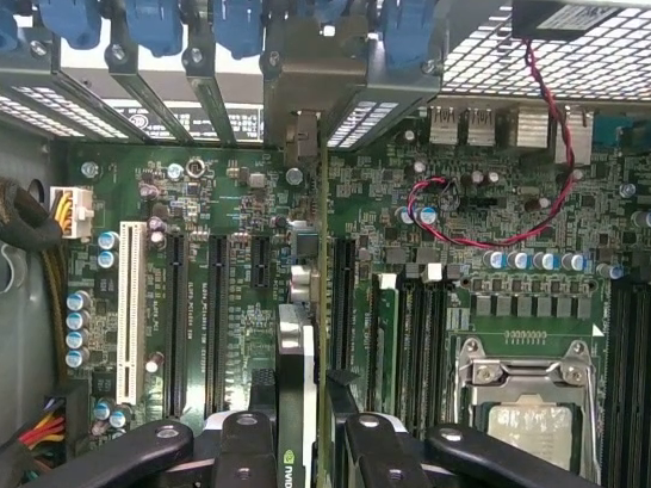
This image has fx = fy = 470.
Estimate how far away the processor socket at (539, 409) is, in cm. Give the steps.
Physical size: about 7.3 cm
Endpoints: (452, 406), (595, 411)
Size in the image = sqrt((595 - 452)^2 + (411 - 406)^2) = 143 px
Distance = focal length * physical size / size in the image = 470 * 7.3 / 143 = 24.0 cm
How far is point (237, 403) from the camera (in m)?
0.23
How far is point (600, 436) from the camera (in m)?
0.24
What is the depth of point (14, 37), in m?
0.12
